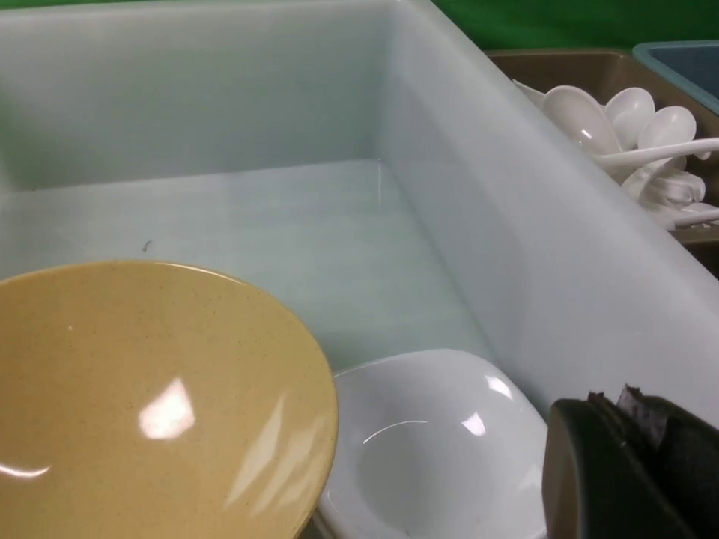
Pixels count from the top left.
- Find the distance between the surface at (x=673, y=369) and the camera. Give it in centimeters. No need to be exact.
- 28 cm
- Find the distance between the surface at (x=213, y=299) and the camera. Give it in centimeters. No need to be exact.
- 37 cm
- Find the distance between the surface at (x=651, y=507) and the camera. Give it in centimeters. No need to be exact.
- 9 cm
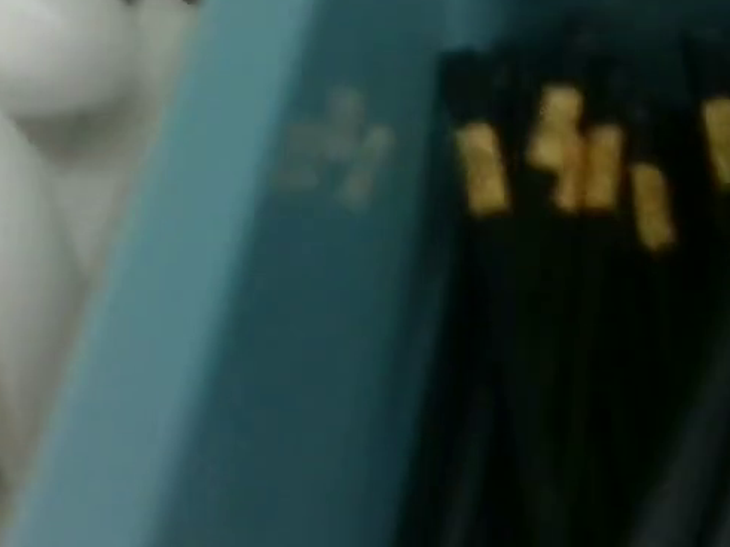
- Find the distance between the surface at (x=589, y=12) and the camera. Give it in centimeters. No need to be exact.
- 29 cm
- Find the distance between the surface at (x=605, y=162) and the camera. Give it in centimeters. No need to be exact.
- 26 cm
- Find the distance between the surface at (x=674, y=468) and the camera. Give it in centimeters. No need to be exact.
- 22 cm
